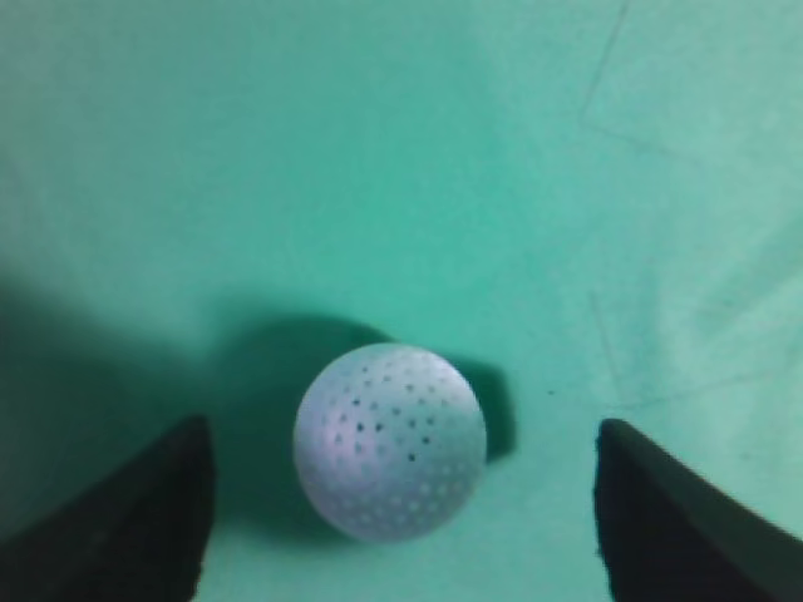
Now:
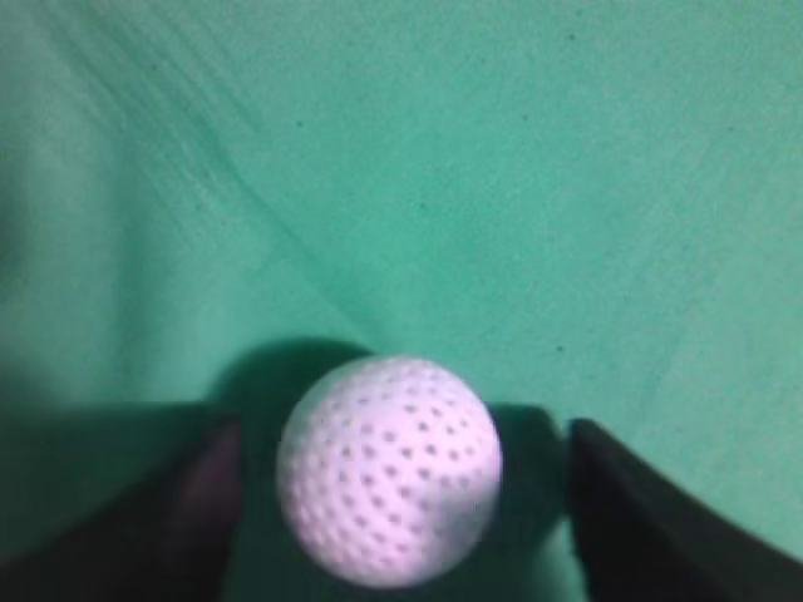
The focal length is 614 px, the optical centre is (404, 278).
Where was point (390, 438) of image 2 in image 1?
moved
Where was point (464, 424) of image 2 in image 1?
moved
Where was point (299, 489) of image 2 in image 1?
moved
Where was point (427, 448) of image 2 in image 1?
moved
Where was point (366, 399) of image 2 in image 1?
moved
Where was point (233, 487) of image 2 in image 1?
on the gripper
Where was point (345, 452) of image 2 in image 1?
moved
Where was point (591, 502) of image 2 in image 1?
on the gripper
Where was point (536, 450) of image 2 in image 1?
on the gripper
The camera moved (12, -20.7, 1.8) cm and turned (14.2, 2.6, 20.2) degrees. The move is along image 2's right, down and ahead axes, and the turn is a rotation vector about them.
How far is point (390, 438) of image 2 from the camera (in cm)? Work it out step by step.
In image 1: it moved, so can't triangulate
Depth by eye ~ 10.4 cm
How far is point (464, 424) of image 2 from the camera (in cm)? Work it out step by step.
In image 1: it moved, so can't triangulate
Depth by eye ~ 10.9 cm
